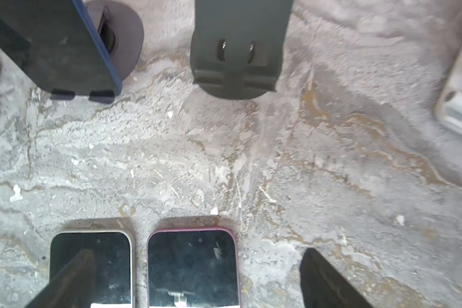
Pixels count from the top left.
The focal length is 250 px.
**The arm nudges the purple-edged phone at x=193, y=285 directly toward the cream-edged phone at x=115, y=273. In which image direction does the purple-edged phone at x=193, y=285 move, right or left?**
left

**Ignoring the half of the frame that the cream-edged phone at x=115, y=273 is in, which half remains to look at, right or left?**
right

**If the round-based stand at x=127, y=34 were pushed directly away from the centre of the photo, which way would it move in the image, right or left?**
left

